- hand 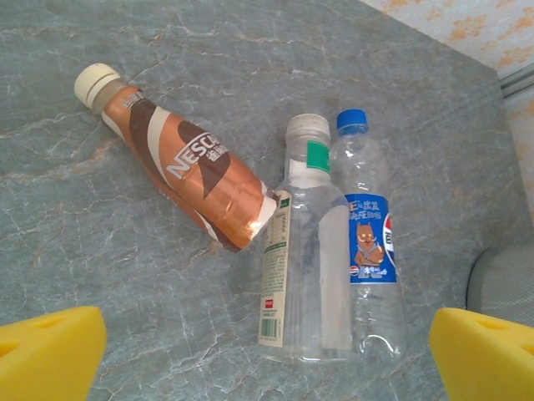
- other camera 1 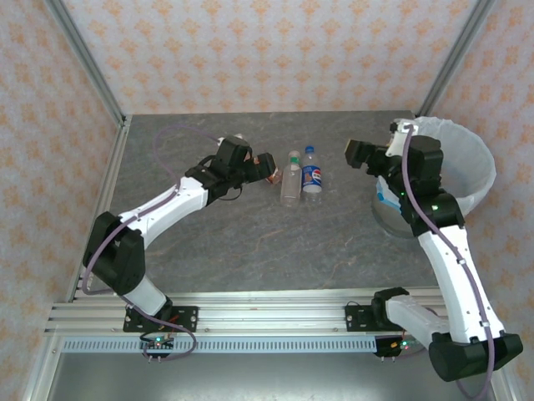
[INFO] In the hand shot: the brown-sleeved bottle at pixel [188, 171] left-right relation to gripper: Left.
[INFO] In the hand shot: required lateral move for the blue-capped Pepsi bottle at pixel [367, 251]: Right.
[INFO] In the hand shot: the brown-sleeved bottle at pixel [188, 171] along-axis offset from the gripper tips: 131 millimetres.
